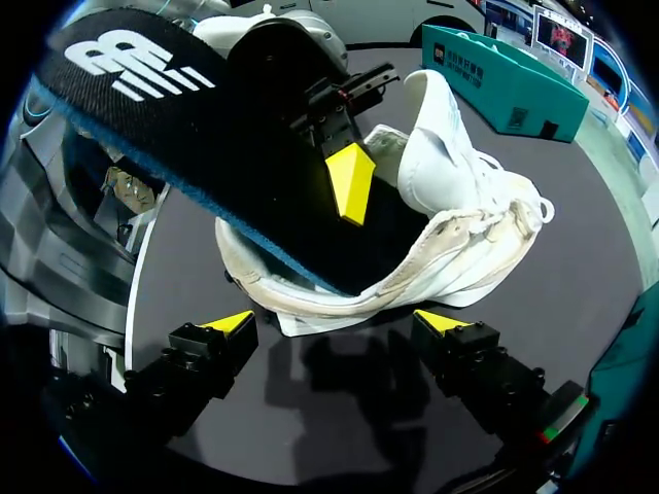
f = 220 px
lens-to-spot at pixel column 444, row 265 distance (cm) = 11.1
the spot at pixel column 507, row 272 depth value (cm) = 14.1
the spot at pixel column 195, row 269 depth (from camera) (cm) = 23.0
camera depth of the spot at pixel column 323, row 168 (cm) = 11.1
